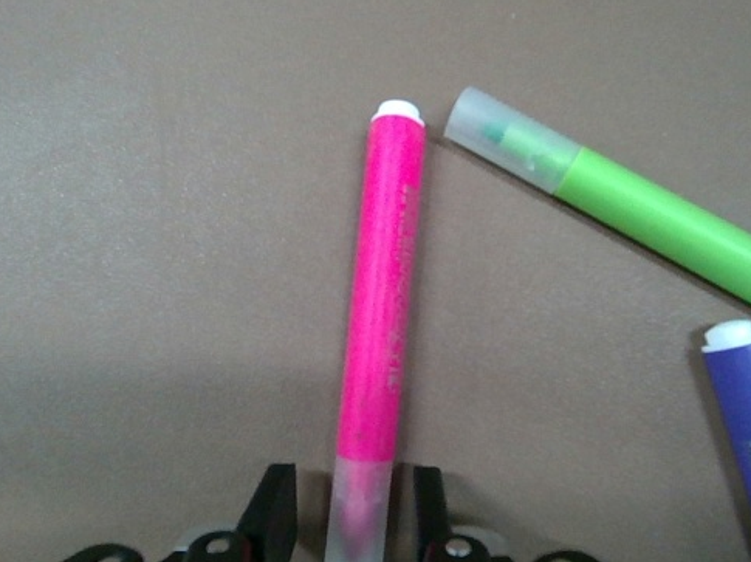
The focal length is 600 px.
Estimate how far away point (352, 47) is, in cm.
17.9
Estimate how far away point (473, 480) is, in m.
0.16
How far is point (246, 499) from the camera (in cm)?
16.7
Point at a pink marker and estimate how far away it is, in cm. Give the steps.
Pixel: (397, 135)
Edge pixels: (347, 350), (403, 355)
Size in the image = √((403 − 347)² + (355 − 350)²) = 56 px
True size ≈ 1.5 cm
Distance = focal length × true size / size in the image = 600 × 1.5 / 56 = 16.1 cm
